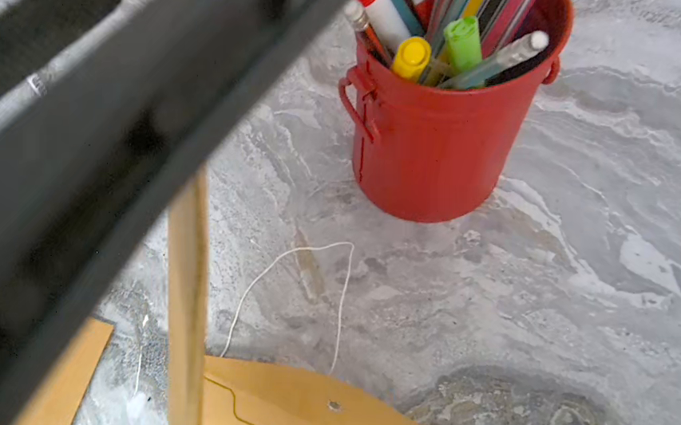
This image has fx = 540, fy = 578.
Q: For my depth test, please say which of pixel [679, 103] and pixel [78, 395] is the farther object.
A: pixel [679, 103]
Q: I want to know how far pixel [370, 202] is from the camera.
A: around 38.2 centimetres
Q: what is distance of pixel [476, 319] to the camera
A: around 34.5 centimetres
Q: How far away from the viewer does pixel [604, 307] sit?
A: around 34.9 centimetres
